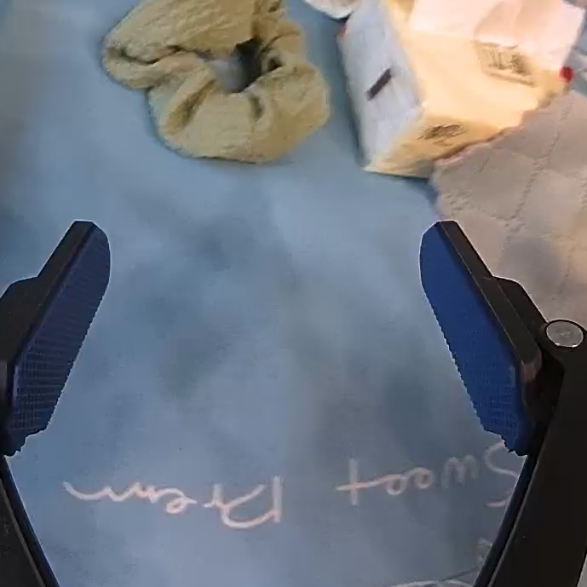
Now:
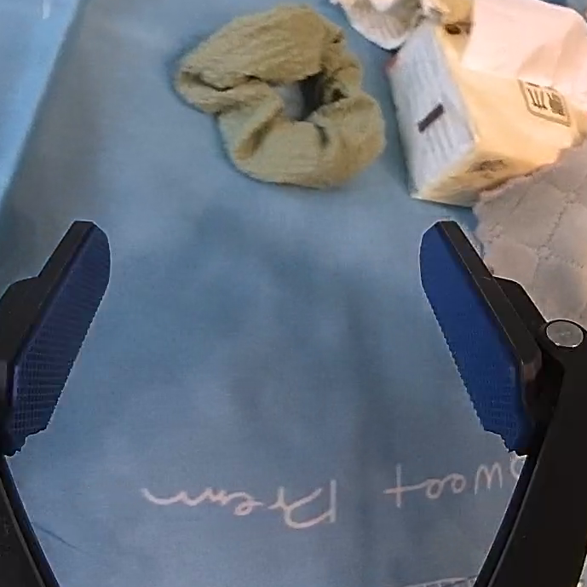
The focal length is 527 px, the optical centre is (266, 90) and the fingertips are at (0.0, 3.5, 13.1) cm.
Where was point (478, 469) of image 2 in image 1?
[447, 462]
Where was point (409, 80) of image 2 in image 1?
[358, 47]
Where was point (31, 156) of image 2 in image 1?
out of view
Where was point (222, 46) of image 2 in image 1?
[145, 17]
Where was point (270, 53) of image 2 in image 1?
[193, 21]
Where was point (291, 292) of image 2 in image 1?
[231, 275]
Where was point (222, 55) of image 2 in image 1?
[145, 27]
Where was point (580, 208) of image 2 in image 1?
[551, 174]
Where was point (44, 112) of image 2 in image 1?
out of view
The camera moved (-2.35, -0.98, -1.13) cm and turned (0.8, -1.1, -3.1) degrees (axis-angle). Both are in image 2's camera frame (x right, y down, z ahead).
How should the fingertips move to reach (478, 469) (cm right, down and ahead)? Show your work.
In image 1: (447, 462)
Lens distortion: too large to triangulate
Depth by eye: about 16.3 cm
Right of the camera: about 8.8 cm
Down from the camera: about 15.7 cm
From the fingertips = (right, down, depth) - fingertips = (8.8, 15.7, 16.3) - (0.0, 3.5, 13.1) = (8.8, 12.2, 3.2) cm
Is that point where the fingertips would close? no
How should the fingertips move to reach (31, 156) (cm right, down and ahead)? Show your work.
In image 1: out of view, so can't triangulate
Depth by eye: about 17.0 cm
Right of the camera: about -8.2 cm
Down from the camera: about 2.3 cm
From the fingertips = (right, down, depth) - fingertips = (-8.2, 2.3, 17.0) - (0.0, 3.5, 13.1) = (-8.2, -1.2, 3.9) cm
Is that point where the fingertips would close? no
